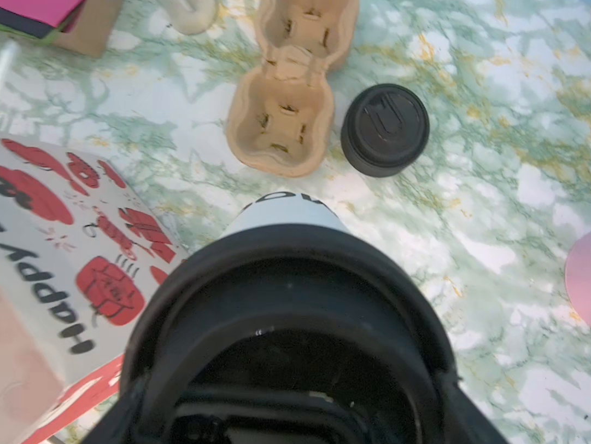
Prompt: If this photo were flipped horizontally, left to right, would the black lid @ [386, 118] be on the left or right side of the brown cup carrier? Format: JSON
Response: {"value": "left"}

Prompt: To bring the black lid into the middle of the view after focusing on the brown cup carrier, should I tell the operator to pan right or left? Format: JSON
Response: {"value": "right"}

